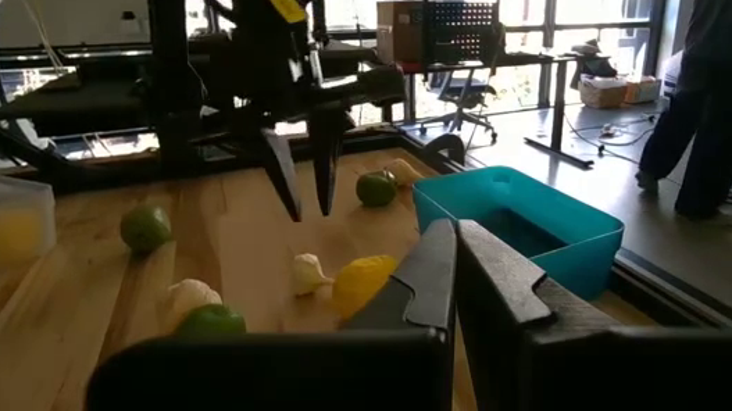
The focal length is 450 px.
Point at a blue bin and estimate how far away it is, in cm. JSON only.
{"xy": [581, 253], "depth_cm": 35.4}
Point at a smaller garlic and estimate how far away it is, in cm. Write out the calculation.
Location: (309, 278)
Opposite edges: (313, 254), (313, 292)
Span in pixels = 292 - 254 = 38 px
Actual span ≈ 3.3 cm
Depth = focal length · actual span / span in pixels = 450 · 3.3 / 38 = 39.1 cm
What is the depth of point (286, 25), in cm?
31.0
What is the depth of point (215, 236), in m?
0.509
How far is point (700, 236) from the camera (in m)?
2.235
